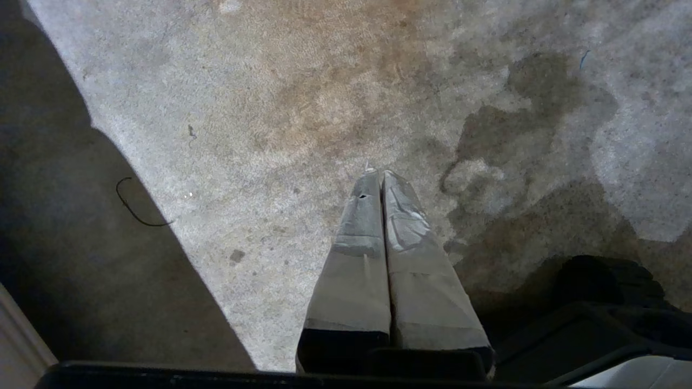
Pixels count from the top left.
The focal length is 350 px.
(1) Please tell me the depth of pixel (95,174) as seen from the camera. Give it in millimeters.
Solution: 505
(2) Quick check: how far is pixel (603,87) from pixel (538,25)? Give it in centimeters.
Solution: 12.0
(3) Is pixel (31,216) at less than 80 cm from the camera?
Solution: yes
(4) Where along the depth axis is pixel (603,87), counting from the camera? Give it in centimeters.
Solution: 45.1
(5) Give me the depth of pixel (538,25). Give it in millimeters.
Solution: 436
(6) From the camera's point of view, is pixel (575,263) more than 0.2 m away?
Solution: yes
